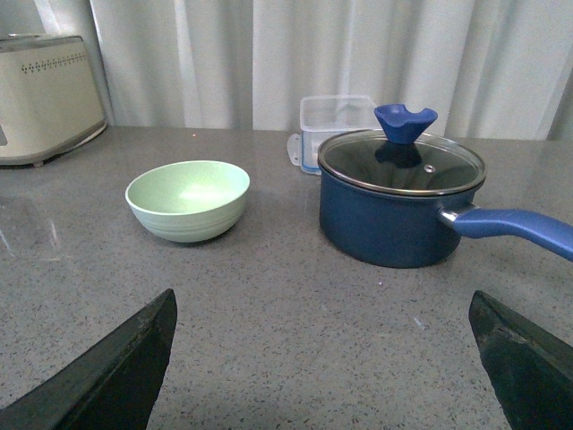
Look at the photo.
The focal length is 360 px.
> Rotating the image by a full turn, which half holds the green bowl at pixel column 188, row 202, right or left?
Left
> After spinning the image a half circle, would the blue handle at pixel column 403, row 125 lie right or left of centre?
Left
